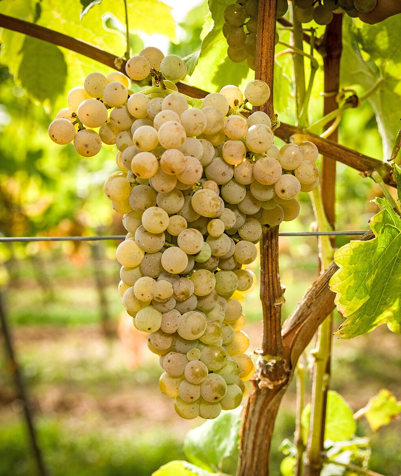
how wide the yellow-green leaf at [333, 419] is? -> Probably around 1.5 in.
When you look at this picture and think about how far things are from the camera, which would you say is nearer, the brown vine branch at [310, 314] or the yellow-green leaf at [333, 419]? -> It looks like the brown vine branch is nearer.
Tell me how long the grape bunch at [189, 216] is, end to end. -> 6.9 in, roughly.
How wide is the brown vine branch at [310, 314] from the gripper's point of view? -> The brown vine branch at [310, 314]: about 0.6 in.
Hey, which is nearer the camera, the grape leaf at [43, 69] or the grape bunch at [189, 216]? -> The grape bunch, I think.
